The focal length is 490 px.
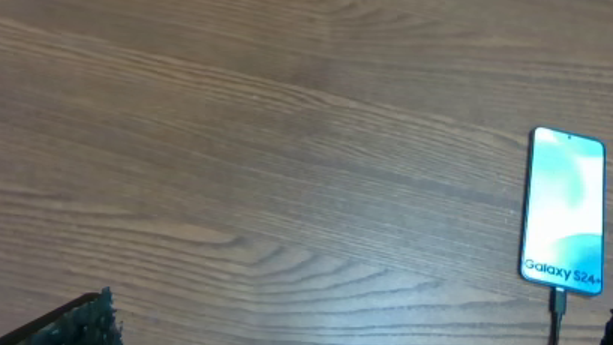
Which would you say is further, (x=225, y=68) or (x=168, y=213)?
(x=225, y=68)

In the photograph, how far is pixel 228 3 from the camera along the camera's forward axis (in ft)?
1.742

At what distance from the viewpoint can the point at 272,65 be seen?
0.504m

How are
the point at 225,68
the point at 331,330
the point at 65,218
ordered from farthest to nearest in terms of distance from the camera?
the point at 225,68 → the point at 65,218 → the point at 331,330

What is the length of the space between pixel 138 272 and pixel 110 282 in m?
0.023

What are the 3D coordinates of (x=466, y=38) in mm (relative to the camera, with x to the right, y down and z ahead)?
(178, -149, 521)

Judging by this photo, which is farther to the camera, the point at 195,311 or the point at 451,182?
the point at 451,182

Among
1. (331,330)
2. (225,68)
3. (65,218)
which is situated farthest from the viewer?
(225,68)

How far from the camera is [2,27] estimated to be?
0.516 meters

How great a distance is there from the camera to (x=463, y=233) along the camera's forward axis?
441mm

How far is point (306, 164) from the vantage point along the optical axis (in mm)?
464

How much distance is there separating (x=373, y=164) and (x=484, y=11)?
236 mm

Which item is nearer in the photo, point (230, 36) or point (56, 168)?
point (56, 168)

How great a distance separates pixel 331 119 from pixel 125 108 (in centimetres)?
20.0

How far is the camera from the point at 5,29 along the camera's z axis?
1.690ft

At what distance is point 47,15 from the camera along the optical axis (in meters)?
0.522

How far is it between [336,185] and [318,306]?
0.361ft

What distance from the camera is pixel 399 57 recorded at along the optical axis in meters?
0.509

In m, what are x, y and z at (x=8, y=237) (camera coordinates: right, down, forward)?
(-0.252, 0.055, 0.438)

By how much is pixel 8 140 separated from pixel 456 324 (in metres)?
0.437

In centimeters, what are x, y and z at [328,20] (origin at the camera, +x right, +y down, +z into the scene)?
(2.5, -16.7, 52.6)

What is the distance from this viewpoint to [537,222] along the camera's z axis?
44.0 cm

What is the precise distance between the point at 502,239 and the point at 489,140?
101mm
